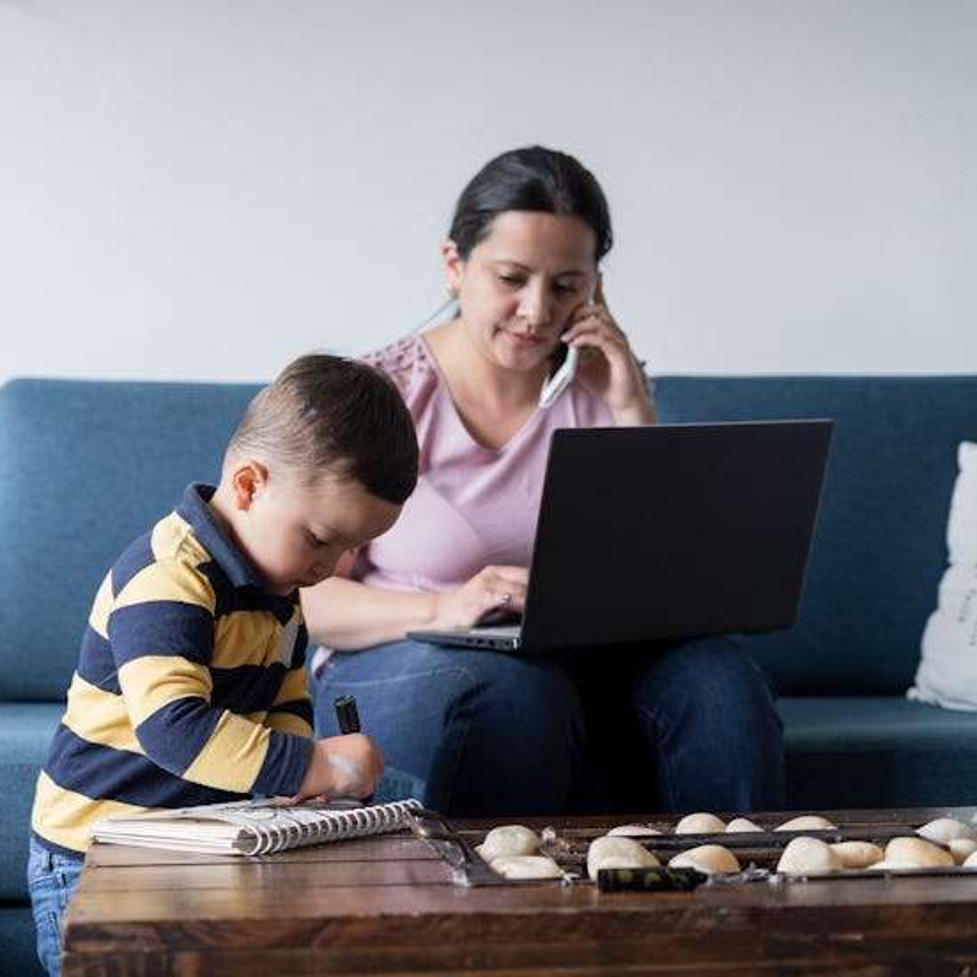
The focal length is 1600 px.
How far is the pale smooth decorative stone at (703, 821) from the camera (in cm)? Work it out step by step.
Opposite edges: (676, 825), (726, 825)
Physical size ~ 4.1 cm
Apparent size = 726 - 676 = 50 px
Distance = focal length * physical size / apparent size = 1600 * 4.1 / 50 = 131.2 cm
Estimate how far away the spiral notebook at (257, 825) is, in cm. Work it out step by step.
Opposite edges: (91, 831), (412, 827)
Physical size ~ 24.6 cm
Apparent size = sqrt((412 - 91)**2 + (831 - 827)**2) = 321 px
Distance = focal length * physical size / apparent size = 1600 * 24.6 / 321 = 122.6 cm
